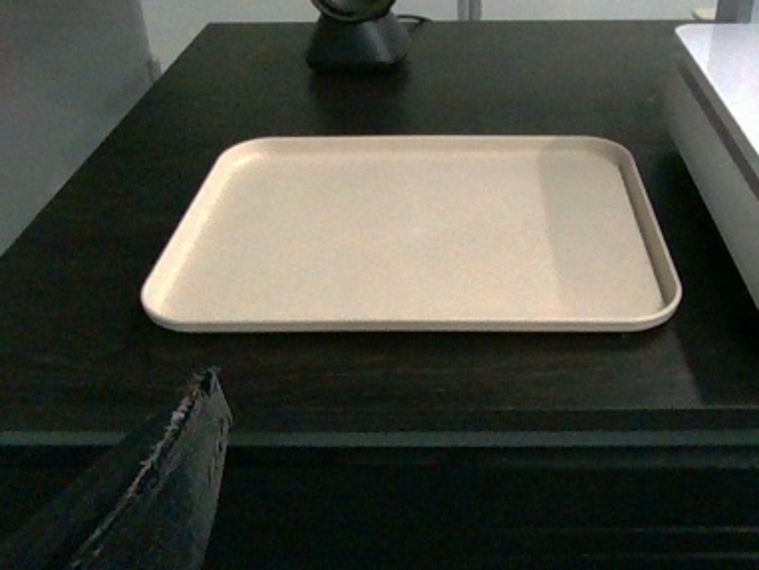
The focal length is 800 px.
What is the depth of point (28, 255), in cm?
49.9
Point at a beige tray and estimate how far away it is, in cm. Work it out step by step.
Location: (372, 233)
Endpoints: (175, 234), (658, 234)
Size in the image = 658 - 175 = 483 px
Physical size ≈ 30.0 cm
Depth = focal length × physical size / size in the image = 800 × 30.0 / 483 = 49.7 cm
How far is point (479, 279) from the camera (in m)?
0.471
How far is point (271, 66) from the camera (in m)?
0.767
